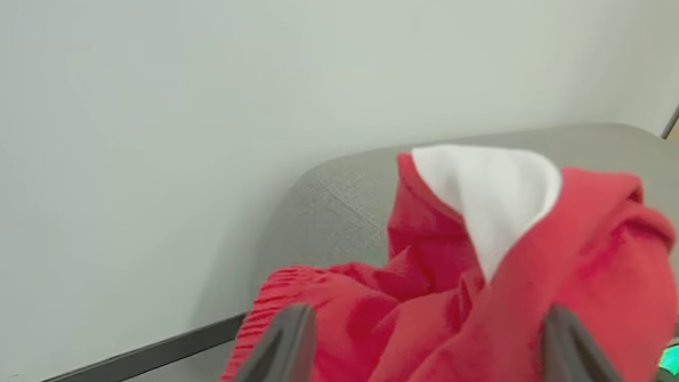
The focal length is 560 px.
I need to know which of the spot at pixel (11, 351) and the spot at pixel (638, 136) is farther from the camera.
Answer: spot at pixel (638, 136)
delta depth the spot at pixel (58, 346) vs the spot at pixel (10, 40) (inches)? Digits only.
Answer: 7.8
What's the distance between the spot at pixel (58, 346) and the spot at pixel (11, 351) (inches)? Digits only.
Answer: 1.9
